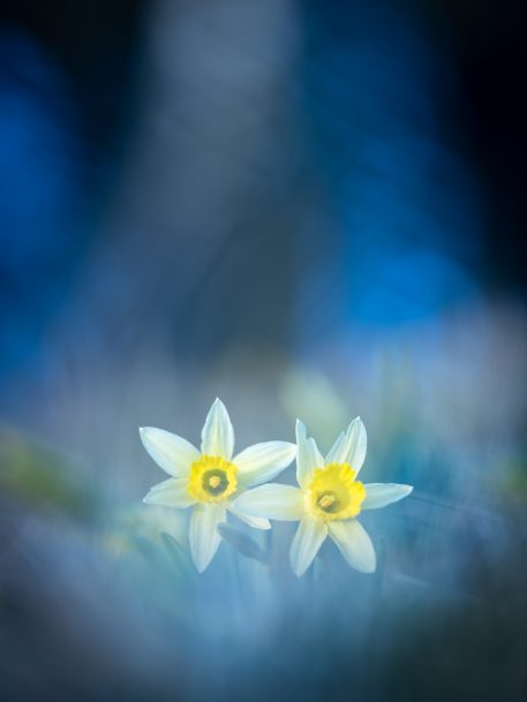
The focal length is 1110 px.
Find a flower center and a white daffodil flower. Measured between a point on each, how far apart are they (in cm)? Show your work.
Flower center: at (334, 492), depth ≈ 44.0 cm
White daffodil flower: at (326, 500), depth ≈ 43.7 cm
Offset in the image plane ≈ 0.4 cm
Depth offset = 44.0 − 43.7 = 0.3 cm
Straight-line distance = √(offset in the image plane² + depth offset²) = √(0.4² + 0.3²) = 0.5 cm
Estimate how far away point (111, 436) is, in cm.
53.0
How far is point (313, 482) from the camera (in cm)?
44.4
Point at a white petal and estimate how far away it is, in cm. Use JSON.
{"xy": [205, 533], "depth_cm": 44.0}
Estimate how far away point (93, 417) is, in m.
0.56
